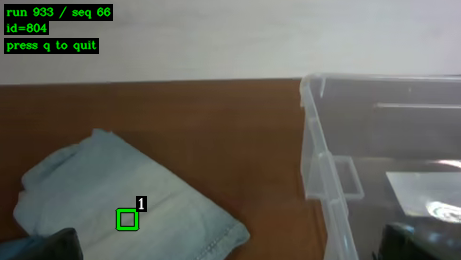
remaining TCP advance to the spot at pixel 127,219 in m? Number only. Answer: 0.191
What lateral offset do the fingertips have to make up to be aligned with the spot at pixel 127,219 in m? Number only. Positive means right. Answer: -0.116
